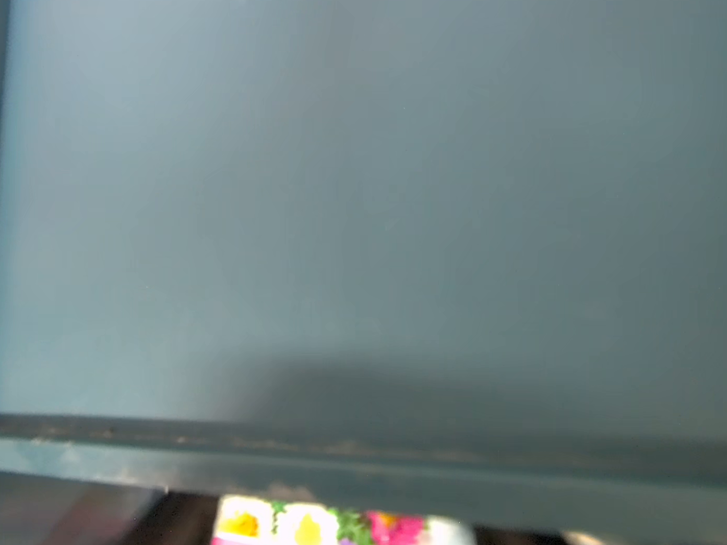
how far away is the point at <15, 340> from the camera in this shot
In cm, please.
roughly 7.7 centimeters
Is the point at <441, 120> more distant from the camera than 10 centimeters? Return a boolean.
false
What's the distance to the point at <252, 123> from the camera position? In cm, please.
roughly 6.6 centimeters
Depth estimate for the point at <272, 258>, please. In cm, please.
roughly 6.7 centimeters
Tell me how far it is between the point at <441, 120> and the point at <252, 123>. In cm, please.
roughly 3.6 centimeters
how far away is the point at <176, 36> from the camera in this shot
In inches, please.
roughly 2.8 inches
